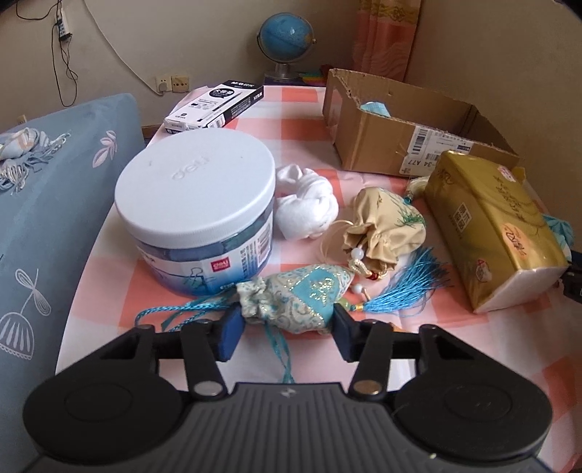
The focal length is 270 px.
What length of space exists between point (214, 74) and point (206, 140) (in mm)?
1152

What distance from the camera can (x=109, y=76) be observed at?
924 millimetres

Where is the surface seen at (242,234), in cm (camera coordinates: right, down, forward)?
(-2.4, -0.5, 13.9)

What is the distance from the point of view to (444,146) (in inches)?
8.79

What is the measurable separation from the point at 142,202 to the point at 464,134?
1.395 ft

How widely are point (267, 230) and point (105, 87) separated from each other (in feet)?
4.73

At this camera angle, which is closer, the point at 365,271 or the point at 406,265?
the point at 365,271

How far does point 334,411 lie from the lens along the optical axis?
52 mm

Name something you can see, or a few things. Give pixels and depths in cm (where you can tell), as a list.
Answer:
- big white-lidded jar (196, 204): 12.9 cm
- blue embroidered sachet (300, 295): 13.3 cm
- white balled sock (307, 206): 17.8 cm
- black pen box (215, 106): 30.7 cm
- blue cushion (44, 204)
- gold drawstring pouch (386, 227): 18.8 cm

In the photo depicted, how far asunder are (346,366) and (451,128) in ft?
1.24

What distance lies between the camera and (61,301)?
1.375 feet

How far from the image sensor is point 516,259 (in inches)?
5.15

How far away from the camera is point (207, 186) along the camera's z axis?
0.449ft

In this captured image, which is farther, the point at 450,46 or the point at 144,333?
the point at 450,46

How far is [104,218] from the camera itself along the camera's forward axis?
597mm

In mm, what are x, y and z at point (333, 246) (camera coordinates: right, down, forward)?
(32, 1, 192)

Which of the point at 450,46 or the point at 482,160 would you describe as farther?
the point at 450,46

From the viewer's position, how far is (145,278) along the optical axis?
0.579ft
